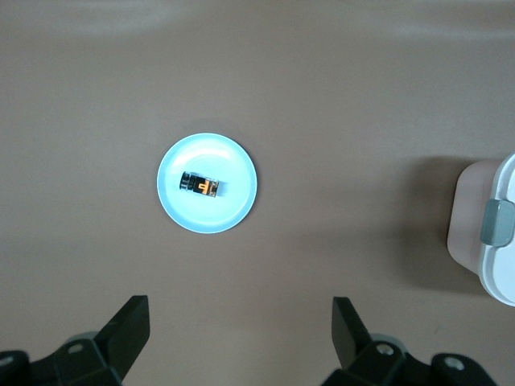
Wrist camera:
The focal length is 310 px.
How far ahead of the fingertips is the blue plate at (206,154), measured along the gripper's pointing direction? About 16.8 in, forward only.
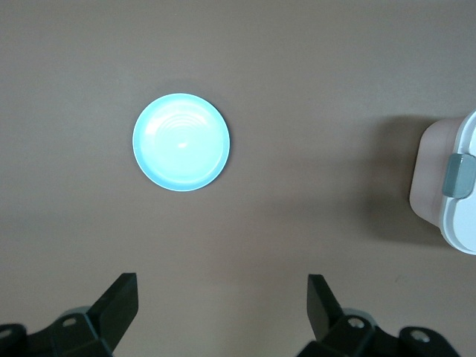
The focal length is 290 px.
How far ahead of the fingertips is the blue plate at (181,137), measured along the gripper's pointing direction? About 16.0 in, forward only.
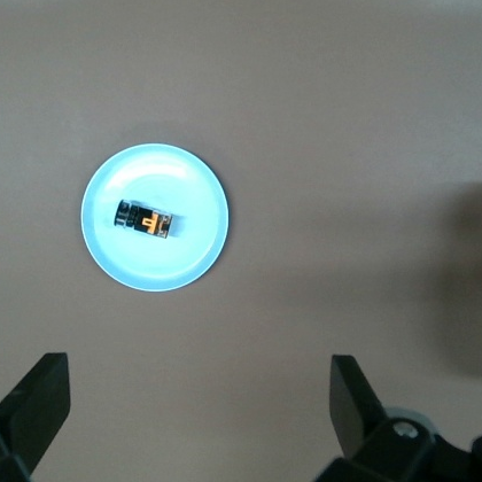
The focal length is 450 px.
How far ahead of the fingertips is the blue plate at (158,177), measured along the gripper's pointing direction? About 16.1 in, forward only.
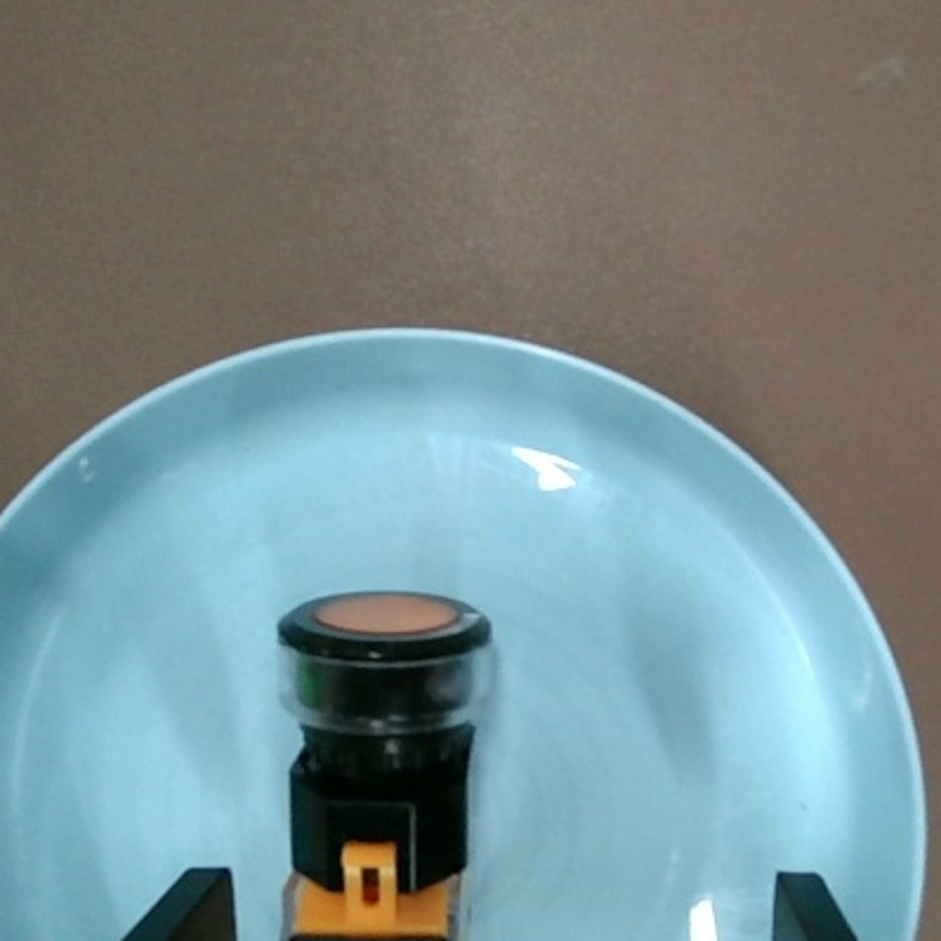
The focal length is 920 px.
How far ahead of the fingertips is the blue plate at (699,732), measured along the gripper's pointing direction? About 0.6 in, forward only.
